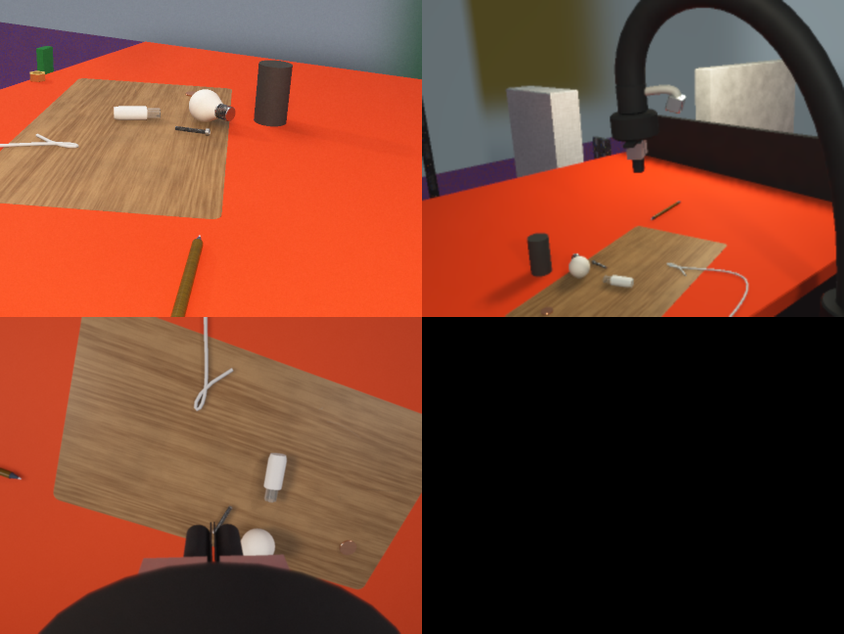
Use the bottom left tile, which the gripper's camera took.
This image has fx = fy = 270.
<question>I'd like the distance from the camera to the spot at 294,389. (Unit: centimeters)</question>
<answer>27.1</answer>
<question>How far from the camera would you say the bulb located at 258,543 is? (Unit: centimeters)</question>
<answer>28.8</answer>
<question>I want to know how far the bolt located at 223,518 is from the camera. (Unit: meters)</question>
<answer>0.309</answer>
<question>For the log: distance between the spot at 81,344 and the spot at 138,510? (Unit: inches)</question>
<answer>7.0</answer>
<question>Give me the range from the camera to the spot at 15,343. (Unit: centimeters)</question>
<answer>26.4</answer>
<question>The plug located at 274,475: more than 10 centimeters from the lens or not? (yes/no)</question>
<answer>Yes</answer>
